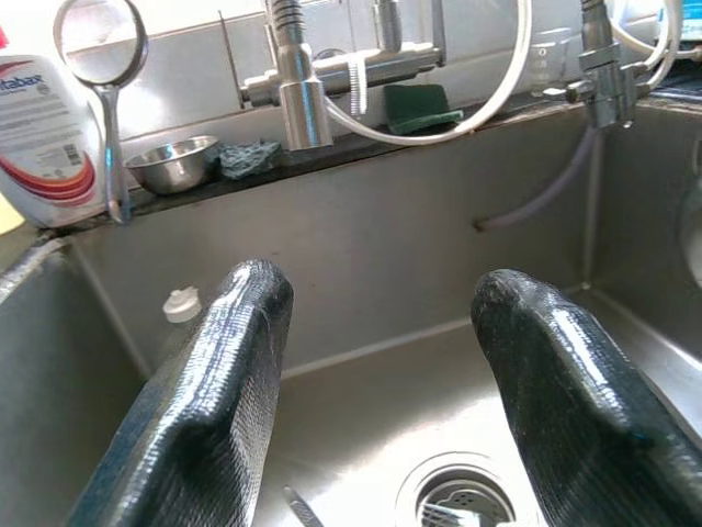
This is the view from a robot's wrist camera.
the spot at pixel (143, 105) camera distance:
39.4 centimetres.
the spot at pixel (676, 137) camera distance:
36.3 centimetres.
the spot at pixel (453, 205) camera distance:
44.8 centimetres.
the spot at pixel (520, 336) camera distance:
8.0 centimetres.
